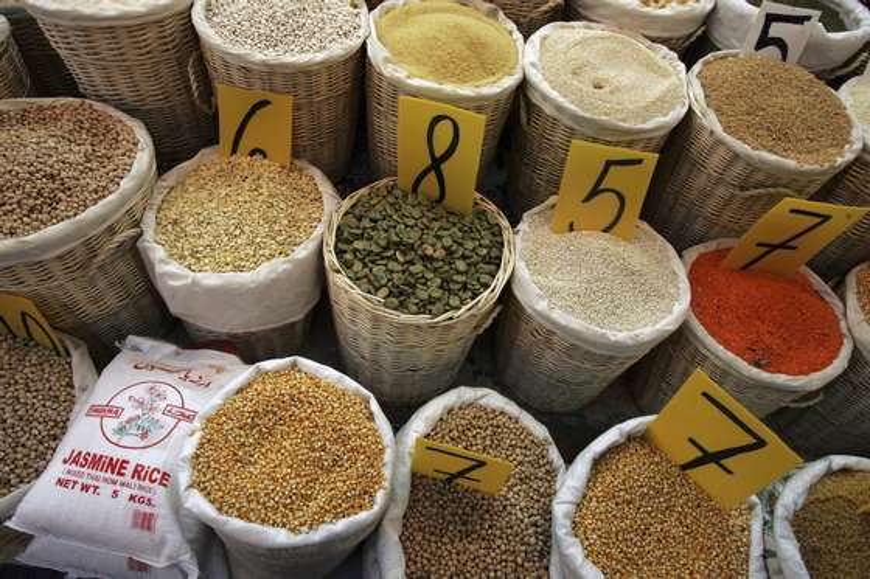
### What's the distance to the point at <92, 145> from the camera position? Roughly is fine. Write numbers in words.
One hundred forty-three centimetres

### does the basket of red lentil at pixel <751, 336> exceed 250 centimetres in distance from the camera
No

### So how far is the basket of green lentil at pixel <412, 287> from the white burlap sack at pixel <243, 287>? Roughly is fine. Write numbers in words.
Twenty-nine centimetres

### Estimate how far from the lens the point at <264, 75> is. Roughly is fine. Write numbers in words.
One hundred forty-two centimetres

